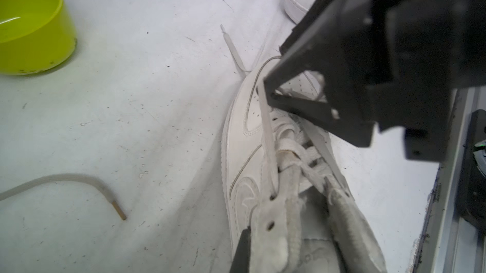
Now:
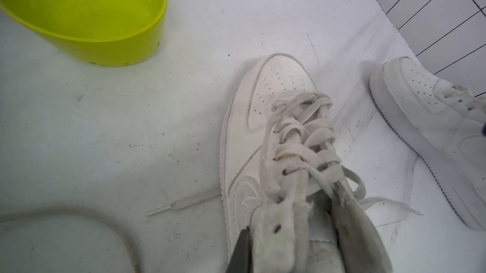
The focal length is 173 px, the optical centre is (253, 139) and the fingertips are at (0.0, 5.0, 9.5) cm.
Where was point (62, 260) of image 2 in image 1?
[51, 218]
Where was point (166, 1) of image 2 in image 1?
out of view
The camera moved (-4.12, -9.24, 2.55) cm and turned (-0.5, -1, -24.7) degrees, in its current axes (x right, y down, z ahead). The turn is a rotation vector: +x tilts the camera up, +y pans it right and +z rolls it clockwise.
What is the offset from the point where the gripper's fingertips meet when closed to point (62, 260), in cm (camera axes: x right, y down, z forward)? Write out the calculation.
Match in image 1: (51, 218)
Lens distortion: small
With the camera's turn undone = (51, 218) rotated by (0.5, 1, 24.7) degrees = (45, 126)
Disparity in y = 126 - 260 = -134 px
Pixels from centre = 126 - 139 = -13 px
Depth = (focal length * move down - pixels from centre * move ahead) / disparity = (173 * (-9.24) - (-13) * 2.55) / (-134) = (-1598.52 - (-33.15)) / (-134) = -1565.37 / (-134) = 11.7 cm
Right of the camera: about -13.0 cm
Down from the camera: about 7.6 cm
Offset = (right, down, depth) - fingertips = (-13.0, 7.6, 11.7) - (0.0, 5.0, 9.5) = (-13.0, 2.6, 2.2) cm
If I closed now, would that point be between the fingertips? no
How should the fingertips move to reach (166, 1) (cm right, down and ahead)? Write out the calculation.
Match in image 1: out of view, so can't triangulate
Depth: about 15.3 cm
Right of the camera: about -7.8 cm
Down from the camera: about -11.4 cm
Offset = (right, down, depth) - fingertips = (-7.8, -11.4, 15.3) - (0.0, 5.0, 9.5) = (-7.8, -16.4, 5.8) cm
If I closed now, would that point be between the fingertips? no
